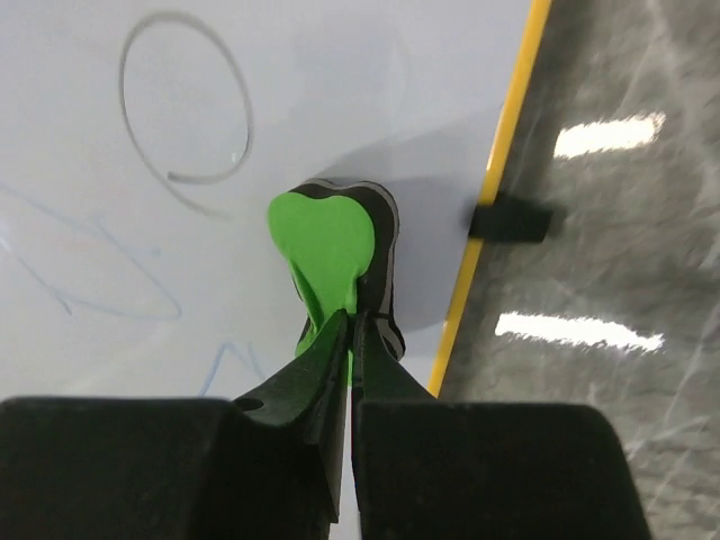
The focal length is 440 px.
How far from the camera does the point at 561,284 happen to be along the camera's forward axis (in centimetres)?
17.3

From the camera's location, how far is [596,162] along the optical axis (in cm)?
15.6

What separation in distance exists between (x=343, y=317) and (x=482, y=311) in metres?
0.086

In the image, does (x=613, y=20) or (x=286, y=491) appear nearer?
(x=286, y=491)

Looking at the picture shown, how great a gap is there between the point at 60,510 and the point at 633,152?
0.171 metres

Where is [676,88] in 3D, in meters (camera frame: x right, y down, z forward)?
(0.096, -0.056, 0.137)

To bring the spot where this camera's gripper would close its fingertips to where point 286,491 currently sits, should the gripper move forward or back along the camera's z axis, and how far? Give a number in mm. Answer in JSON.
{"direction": "back", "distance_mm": 94}

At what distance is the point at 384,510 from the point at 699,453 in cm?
17.8

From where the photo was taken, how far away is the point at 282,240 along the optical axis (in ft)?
0.447

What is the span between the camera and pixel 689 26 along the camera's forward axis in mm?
132

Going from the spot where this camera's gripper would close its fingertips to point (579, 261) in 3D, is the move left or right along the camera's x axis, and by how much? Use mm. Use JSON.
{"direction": "right", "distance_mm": 85}

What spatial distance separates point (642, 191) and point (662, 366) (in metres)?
0.062

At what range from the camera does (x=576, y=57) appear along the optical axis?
152mm

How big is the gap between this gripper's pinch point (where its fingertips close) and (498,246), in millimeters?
76

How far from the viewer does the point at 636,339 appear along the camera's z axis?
0.525 feet

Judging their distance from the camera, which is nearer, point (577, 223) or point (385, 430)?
point (385, 430)

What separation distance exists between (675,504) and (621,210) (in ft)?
0.367

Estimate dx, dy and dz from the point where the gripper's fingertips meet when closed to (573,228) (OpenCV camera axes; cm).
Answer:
(8.2, -3.3, 1.7)

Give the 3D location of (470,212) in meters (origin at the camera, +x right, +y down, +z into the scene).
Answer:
(0.040, -0.022, 0.176)

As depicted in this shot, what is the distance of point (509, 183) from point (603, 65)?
51 mm

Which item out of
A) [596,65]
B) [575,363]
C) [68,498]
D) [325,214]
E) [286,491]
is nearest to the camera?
[68,498]

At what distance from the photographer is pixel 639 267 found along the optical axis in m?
0.154

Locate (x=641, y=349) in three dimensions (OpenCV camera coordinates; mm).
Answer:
(99, 30, 160)

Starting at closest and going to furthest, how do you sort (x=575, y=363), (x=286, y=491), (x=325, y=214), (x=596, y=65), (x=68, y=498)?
(x=68, y=498) < (x=286, y=491) < (x=325, y=214) < (x=596, y=65) < (x=575, y=363)

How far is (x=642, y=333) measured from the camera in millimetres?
158

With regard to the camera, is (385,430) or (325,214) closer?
(385,430)

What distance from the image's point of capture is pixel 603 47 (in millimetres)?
147
